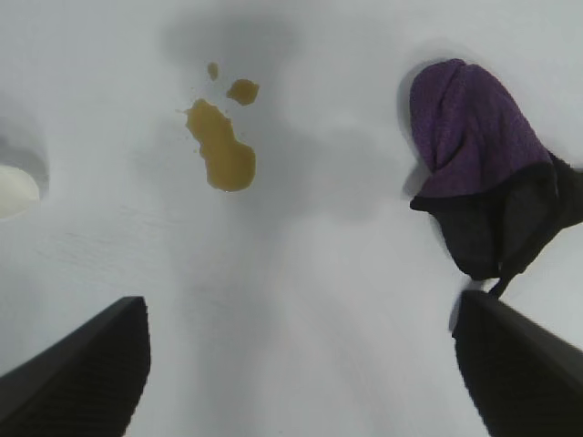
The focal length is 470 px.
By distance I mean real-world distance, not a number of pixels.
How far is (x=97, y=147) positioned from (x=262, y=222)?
0.155 meters

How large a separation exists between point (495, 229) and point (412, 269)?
60mm

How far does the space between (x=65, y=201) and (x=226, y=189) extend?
0.146 m

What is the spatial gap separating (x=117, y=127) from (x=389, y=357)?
267 millimetres

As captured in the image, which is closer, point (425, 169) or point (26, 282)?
point (425, 169)

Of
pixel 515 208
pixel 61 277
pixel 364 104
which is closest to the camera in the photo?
pixel 515 208

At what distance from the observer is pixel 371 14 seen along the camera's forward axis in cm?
30.6

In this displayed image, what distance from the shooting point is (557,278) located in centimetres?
27.1

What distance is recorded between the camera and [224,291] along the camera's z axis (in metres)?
0.339

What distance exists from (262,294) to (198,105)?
0.148 metres

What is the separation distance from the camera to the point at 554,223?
0.787 feet

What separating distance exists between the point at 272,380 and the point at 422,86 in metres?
0.216

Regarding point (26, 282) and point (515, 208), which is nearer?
point (515, 208)

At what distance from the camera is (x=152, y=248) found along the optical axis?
36.0cm

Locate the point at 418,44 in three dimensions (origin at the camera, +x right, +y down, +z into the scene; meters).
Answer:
(0.078, -0.103, 0.295)

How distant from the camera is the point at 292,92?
0.324m

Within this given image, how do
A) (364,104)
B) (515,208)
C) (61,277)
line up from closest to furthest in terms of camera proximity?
1. (515,208)
2. (364,104)
3. (61,277)

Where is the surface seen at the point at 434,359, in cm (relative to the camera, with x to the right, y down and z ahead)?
(8.7, 9.4, 29.2)

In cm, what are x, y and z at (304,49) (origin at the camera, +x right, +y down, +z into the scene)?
(0.7, -10.9, 32.2)

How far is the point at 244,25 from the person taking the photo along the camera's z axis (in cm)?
33.8

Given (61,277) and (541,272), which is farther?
(61,277)

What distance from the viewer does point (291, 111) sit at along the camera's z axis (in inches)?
12.77

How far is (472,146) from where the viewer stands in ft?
0.847
